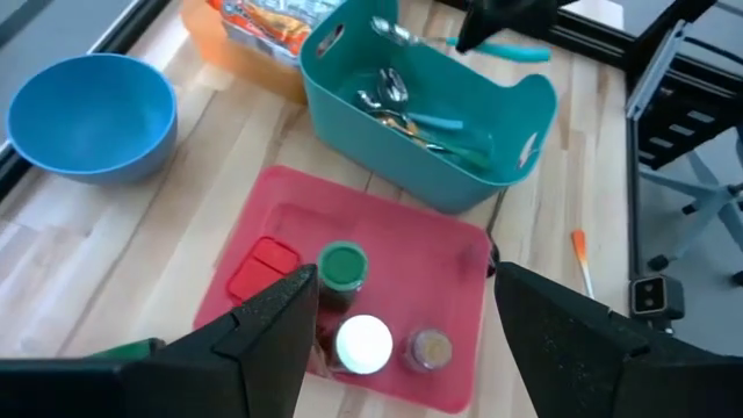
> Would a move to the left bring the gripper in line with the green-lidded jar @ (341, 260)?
yep
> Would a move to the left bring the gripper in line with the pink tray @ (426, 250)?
nope
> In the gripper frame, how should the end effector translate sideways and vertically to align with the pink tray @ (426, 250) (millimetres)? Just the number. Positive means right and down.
51, 142
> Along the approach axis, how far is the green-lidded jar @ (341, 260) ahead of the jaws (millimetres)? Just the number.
190
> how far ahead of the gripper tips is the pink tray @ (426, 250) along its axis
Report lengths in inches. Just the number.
12.4
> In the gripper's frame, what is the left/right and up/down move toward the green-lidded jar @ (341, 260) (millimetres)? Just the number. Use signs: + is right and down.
-39, 92
